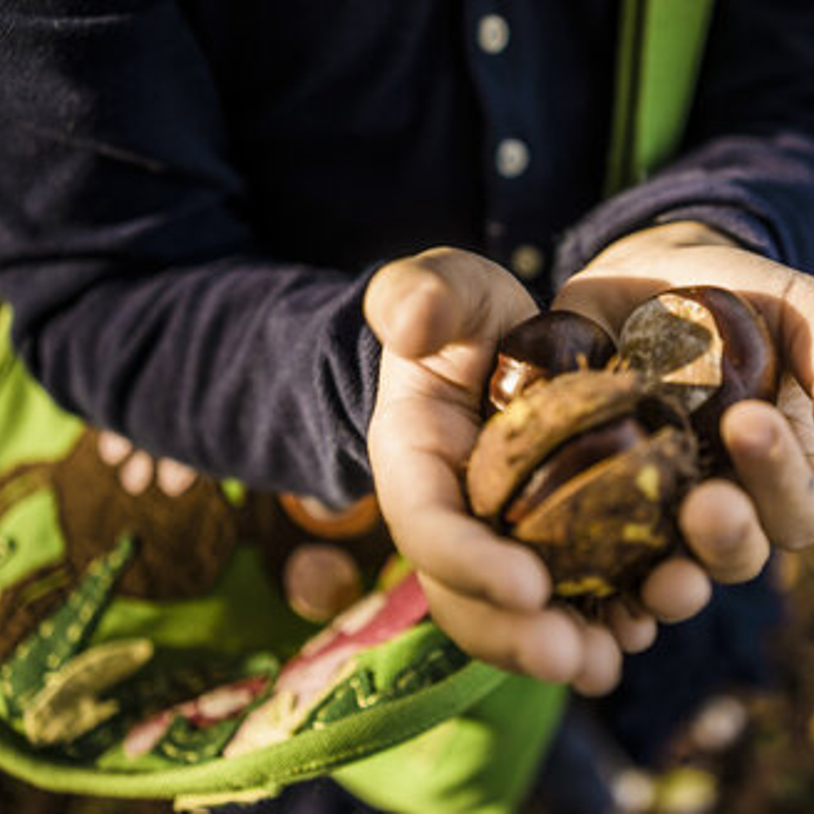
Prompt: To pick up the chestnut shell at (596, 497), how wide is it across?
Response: roughly 1.8 in

